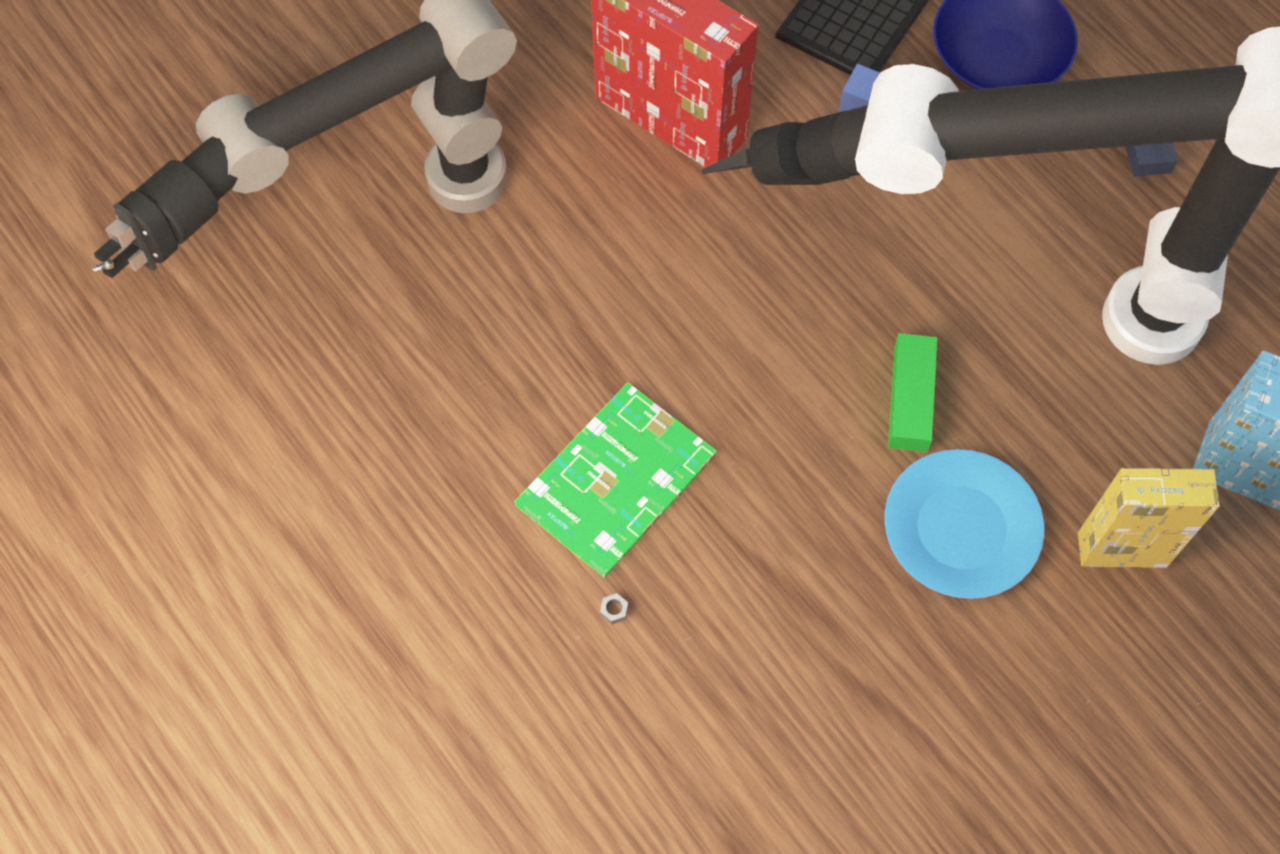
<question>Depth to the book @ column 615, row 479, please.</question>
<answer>1.74 m</answer>
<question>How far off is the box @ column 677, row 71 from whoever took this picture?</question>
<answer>1.79 m</answer>
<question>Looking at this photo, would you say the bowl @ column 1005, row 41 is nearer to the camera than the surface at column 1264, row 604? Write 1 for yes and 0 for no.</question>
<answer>0</answer>
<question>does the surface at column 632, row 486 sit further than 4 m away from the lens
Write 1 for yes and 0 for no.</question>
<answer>0</answer>
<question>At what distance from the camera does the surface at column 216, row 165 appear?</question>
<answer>1.70 m</answer>
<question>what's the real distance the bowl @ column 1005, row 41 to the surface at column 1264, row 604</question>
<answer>0.73 m</answer>
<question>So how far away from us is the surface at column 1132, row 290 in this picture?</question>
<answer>1.80 m</answer>
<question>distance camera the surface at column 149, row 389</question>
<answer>1.79 m</answer>
